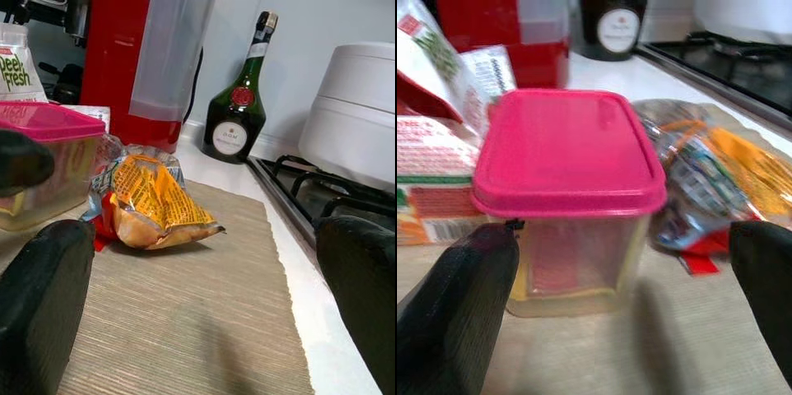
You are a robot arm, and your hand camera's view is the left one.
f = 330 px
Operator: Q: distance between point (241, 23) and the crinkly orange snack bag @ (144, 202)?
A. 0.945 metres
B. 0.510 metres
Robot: B. 0.510 metres
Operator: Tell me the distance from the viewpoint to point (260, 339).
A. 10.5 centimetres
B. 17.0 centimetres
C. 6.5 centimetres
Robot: B. 17.0 centimetres
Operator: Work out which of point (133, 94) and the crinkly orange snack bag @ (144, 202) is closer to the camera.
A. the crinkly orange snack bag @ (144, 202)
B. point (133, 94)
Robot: A. the crinkly orange snack bag @ (144, 202)
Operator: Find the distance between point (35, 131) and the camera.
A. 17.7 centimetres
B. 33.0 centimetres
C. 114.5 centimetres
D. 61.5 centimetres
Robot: A. 17.7 centimetres
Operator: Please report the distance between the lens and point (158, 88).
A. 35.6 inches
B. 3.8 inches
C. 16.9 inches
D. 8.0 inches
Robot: C. 16.9 inches
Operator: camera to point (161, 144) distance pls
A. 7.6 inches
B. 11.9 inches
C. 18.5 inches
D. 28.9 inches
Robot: C. 18.5 inches
